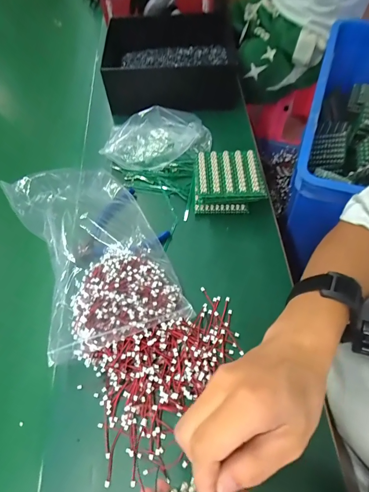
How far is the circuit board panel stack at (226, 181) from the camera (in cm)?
46.1
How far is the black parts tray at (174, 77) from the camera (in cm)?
60.5
